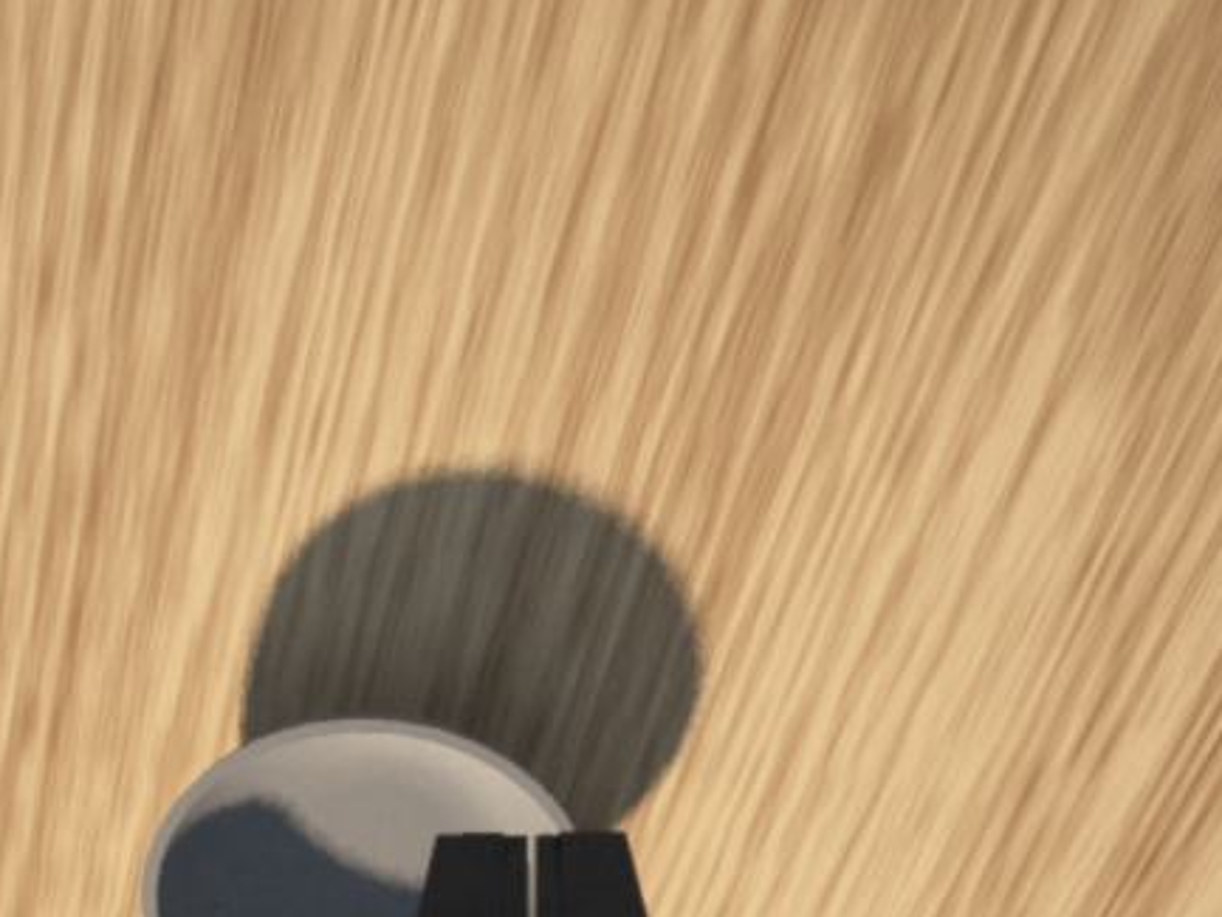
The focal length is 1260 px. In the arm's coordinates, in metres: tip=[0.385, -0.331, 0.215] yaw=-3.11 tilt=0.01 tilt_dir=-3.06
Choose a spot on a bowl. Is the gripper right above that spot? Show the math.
Bowl: pixel (320, 864)
Where the gripper would land: (521, 506)
Offset right in the image ≈ -0.044 m
Offset up in the image ≈ -0.081 m
Image right, in the arm's axes = (cos(yaw), sin(yaw)) = (cos(-3.11), sin(-3.11)) = (-1.000, -0.032)
Image up, in the arm's axes = (-sin(yaw), cos(yaw)) = (0.032, -1.000)
Move = offset right × image right + offset up × image up = -0.044 × (-1.000, -0.032) + (-0.081) × (0.032, -1.000) = (0.041, 0.082) m
Goal = tip + move = (0.385, -0.331) + (0.041, 0.082) = (0.426, -0.249) m
Distance to move = √(0.041² + 0.082²) = 0.092 m
Lined up (within 0.02 m)? 0.092 ≥ 0.02, so no
